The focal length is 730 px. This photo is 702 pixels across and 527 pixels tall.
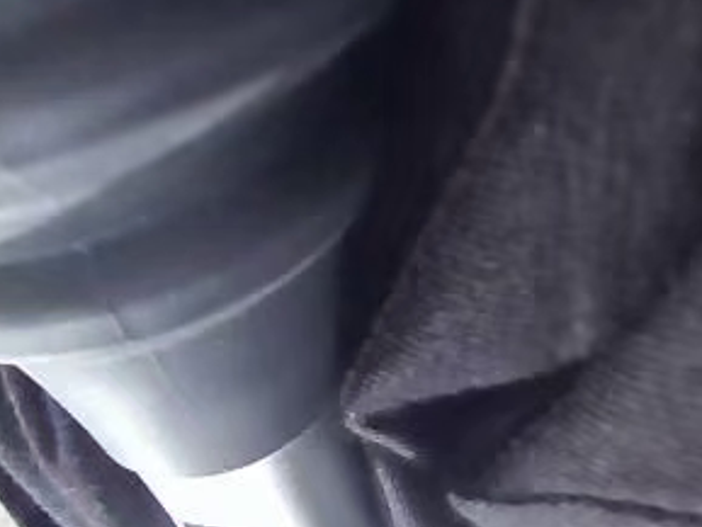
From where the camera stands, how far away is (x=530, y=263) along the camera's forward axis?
0.205 feet

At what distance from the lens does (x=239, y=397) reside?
6.4 cm

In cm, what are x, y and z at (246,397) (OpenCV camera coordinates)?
(-0.9, 1.2, 6.4)

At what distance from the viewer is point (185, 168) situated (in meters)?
0.055

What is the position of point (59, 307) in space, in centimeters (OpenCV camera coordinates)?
(-2.2, 0.3, 5.6)

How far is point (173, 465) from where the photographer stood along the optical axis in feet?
0.226

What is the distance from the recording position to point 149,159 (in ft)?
0.175

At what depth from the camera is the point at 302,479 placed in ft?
0.246

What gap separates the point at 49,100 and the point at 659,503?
5.4 centimetres

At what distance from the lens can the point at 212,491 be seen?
0.073m

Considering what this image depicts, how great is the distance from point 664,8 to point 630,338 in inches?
0.96

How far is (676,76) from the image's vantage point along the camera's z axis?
5.6cm

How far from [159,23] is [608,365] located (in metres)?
0.042

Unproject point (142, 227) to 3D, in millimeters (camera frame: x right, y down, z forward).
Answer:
(-16, -3, 57)

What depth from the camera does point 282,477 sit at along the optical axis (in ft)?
0.238
